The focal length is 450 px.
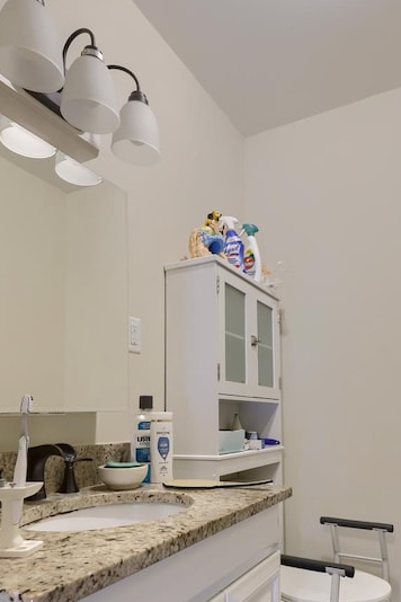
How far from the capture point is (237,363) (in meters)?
1.76

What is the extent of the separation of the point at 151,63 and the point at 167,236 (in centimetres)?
64

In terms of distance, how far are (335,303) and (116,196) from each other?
3.61 ft

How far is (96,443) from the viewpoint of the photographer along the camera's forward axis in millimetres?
1378

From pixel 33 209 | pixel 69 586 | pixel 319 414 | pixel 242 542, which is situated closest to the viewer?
pixel 69 586

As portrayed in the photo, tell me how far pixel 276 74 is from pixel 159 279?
112 cm

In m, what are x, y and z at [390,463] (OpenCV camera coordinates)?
(0.84, 0.72, 1.81)

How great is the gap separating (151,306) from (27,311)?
1.70 feet

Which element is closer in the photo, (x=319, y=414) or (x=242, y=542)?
(x=242, y=542)

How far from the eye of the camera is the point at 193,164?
2107mm

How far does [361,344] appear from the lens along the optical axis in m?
2.01

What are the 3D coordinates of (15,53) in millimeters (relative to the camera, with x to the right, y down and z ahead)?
(-396, -525, 1181)

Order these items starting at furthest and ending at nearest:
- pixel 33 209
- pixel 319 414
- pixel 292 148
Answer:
pixel 292 148, pixel 319 414, pixel 33 209

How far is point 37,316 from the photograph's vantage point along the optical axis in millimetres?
1282

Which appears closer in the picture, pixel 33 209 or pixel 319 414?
pixel 33 209

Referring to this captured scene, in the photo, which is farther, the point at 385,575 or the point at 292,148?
the point at 292,148

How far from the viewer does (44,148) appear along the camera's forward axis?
4.48 feet

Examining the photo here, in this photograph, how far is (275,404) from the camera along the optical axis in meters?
2.05

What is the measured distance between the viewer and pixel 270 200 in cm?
244

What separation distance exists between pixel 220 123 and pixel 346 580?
2.11 m

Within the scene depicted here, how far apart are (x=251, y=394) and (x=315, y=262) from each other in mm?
792

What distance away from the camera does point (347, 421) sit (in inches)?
77.2

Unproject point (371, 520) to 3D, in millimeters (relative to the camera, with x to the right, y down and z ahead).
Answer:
(765, 982, 1798)
